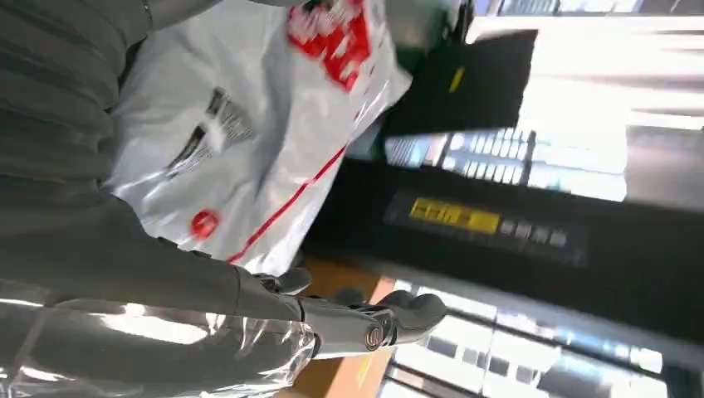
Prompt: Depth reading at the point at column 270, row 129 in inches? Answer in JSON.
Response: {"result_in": 10.2}

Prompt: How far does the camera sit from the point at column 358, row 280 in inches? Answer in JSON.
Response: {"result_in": 18.1}

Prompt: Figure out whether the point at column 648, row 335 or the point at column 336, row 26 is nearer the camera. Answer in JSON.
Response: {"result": "point at column 336, row 26"}

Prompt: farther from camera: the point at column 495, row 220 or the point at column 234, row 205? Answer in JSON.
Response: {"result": "point at column 495, row 220"}

